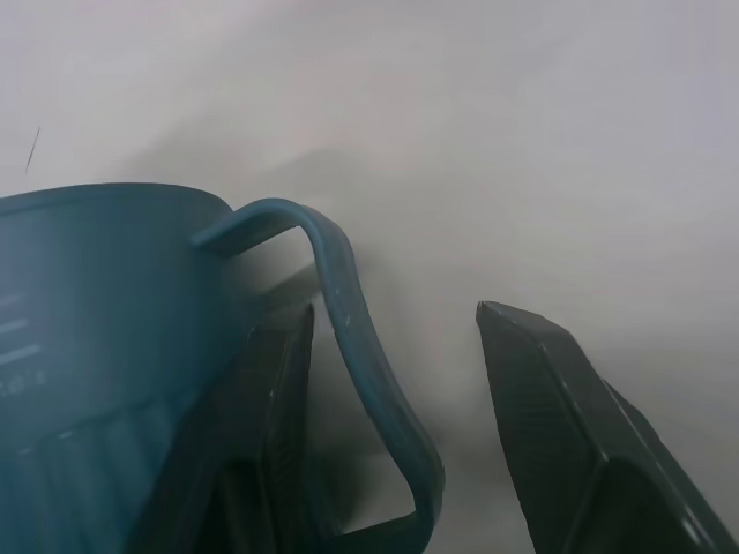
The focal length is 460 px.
What is the depth value of the surface at (53, 465)?
[A] 27.1 cm [B] 7.1 cm [C] 13.9 cm [D] 3.7 cm
Answer: B
Distance, the surface at (53, 465) to the surface at (380, 174)?
[A] 4.3 cm [B] 9.3 cm
Answer: B
State how much farther from the camera the surface at (155, 257) is than the surface at (566, 426).
[A] 4.7 cm [B] 2.4 cm
Answer: B
